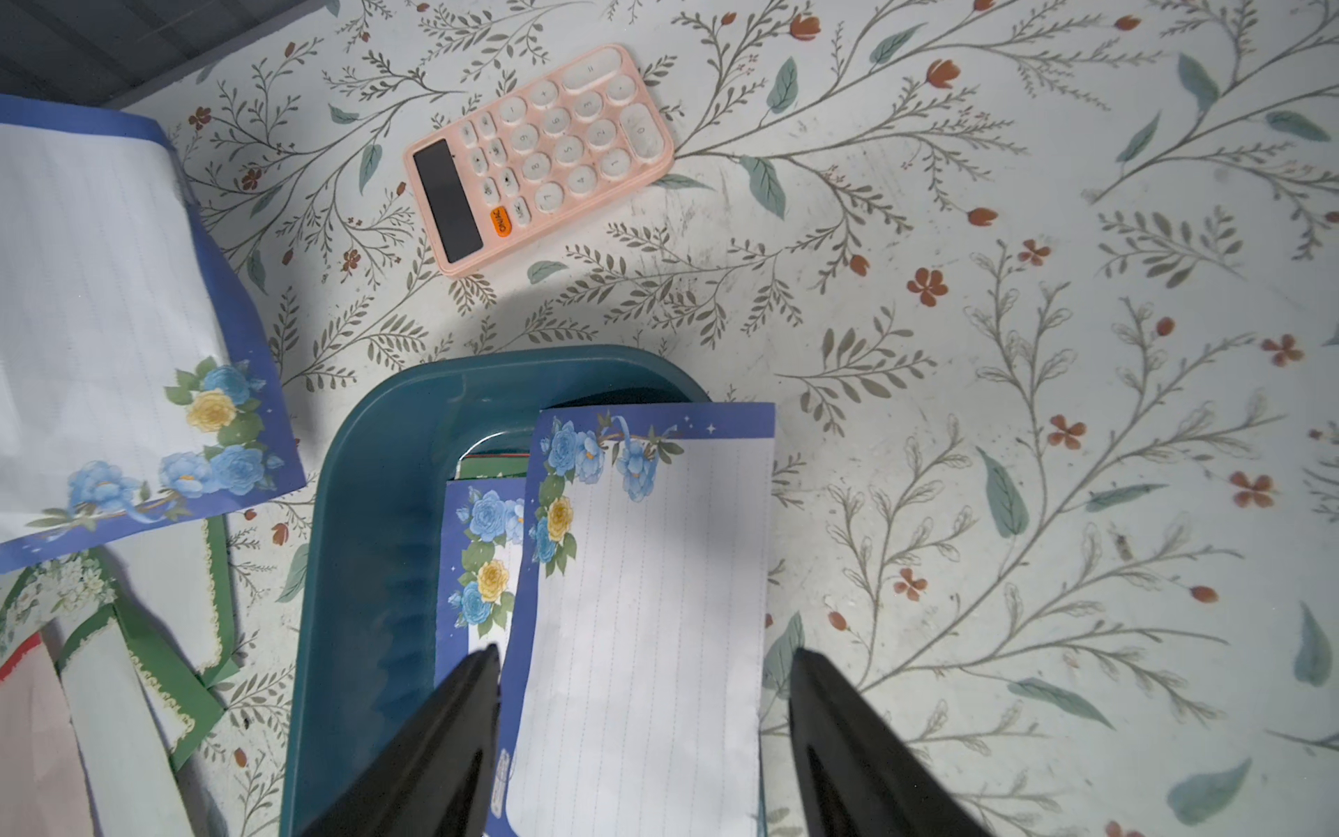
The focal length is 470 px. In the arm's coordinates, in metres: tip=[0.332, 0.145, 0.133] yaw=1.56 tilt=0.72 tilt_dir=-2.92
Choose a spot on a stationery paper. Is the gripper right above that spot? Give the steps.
Stationery paper: at (634, 652)
Spot straight below the gripper: (690, 620)
Gap right in the picture ≈ -0.022 m
Gap up in the picture ≈ -0.013 m
Picture right, in the arm's axes = (cos(yaw), sin(yaw)) = (cos(1.56), sin(1.56)) = (0.011, 1.000)
Picture up, in the arm's axes = (-sin(yaw), cos(yaw)) = (-1.000, 0.011)
Move = gap right × picture right + gap up × picture up = -0.022 × (0.011, 1.000) + (-0.013) × (-1.000, 0.011) = (0.013, -0.022) m
Goal = tip + move = (0.332, 0.145) + (0.013, -0.022) = (0.345, 0.123) m
Length of the move = √(0.013² + (-0.022)²) = 0.026 m
Lined up (within 0.02 m)? 0.026 ≥ 0.02, so no
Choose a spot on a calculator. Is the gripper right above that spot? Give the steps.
Calculator: at (569, 144)
Spot straight below the gripper: (690, 620)
Gap right in the picture ≈ -0.068 m
Gap up in the picture ≈ 0.217 m
Picture right, in the arm's axes = (cos(yaw), sin(yaw)) = (cos(1.56), sin(1.56)) = (0.011, 1.000)
Picture up, in the arm's axes = (-sin(yaw), cos(yaw)) = (-1.000, 0.011)
Move = gap right × picture right + gap up × picture up = -0.068 × (0.011, 1.000) + 0.217 × (-1.000, 0.011) = (-0.218, -0.066) m
Goal = tip + move = (0.332, 0.145) + (-0.218, -0.066) = (0.114, 0.079) m
Length of the move = √((-0.218)² + (-0.066)²) = 0.228 m
Lined up (within 0.02 m)? 0.228 ≥ 0.02, so no
